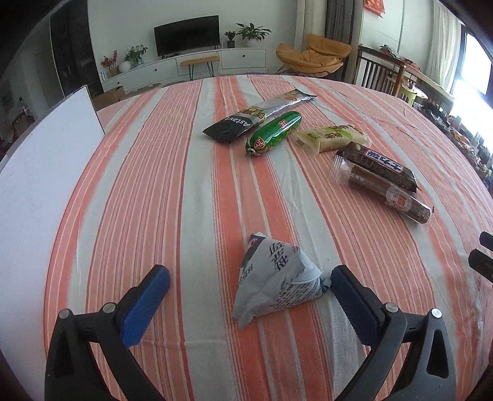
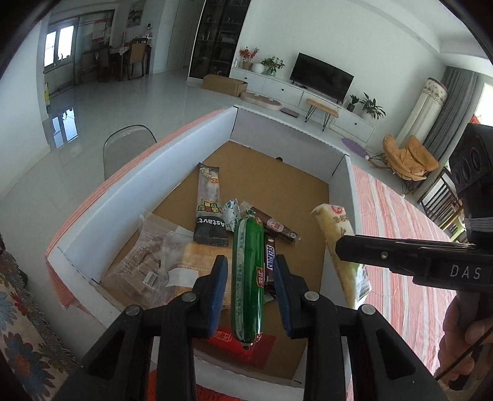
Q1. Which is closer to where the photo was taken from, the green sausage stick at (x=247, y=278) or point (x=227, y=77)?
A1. green sausage stick at (x=247, y=278)

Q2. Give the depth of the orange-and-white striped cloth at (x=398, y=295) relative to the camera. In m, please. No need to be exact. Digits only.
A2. 0.27

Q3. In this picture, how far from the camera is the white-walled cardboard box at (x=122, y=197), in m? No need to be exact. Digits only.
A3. 0.19

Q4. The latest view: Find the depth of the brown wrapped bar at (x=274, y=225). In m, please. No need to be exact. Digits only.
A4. 0.31

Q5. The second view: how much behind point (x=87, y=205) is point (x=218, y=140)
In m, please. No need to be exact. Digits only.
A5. 0.19

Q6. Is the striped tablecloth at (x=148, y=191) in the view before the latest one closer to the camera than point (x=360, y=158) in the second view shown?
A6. Yes.

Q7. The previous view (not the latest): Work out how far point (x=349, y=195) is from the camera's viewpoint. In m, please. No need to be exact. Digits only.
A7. 0.15

